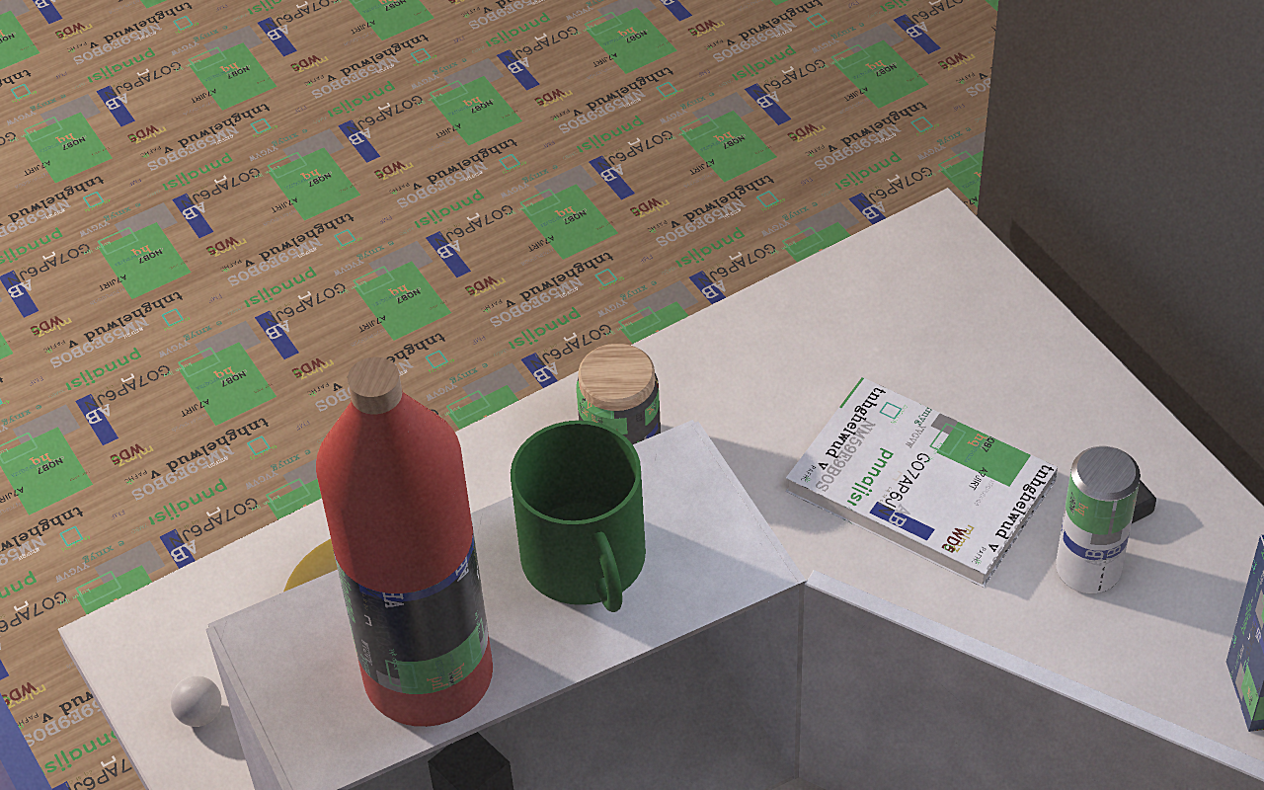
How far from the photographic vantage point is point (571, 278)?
3187mm

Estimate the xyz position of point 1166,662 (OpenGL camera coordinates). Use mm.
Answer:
(423, -211, -1967)

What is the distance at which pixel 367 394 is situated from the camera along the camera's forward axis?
1.426 meters

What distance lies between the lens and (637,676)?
77.56 inches

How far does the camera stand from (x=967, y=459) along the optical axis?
6.813 feet

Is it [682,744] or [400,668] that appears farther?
[682,744]

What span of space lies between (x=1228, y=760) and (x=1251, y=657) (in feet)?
0.976

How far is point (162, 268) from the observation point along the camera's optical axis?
10.585 ft

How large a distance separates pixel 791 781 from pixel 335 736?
0.422m

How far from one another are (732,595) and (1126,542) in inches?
16.57

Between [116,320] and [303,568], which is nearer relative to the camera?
[303,568]

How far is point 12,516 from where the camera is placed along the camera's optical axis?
9.775ft

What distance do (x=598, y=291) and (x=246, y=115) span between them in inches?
23.32

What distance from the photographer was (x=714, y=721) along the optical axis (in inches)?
76.43

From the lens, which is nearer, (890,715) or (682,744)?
(890,715)

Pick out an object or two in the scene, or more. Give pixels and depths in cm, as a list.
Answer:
- mug (579, 489): 174.2 cm
- book (922, 481): 206.4 cm

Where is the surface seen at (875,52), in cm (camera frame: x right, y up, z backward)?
(33.6, 47.2, -343.1)

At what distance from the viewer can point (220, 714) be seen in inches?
77.52
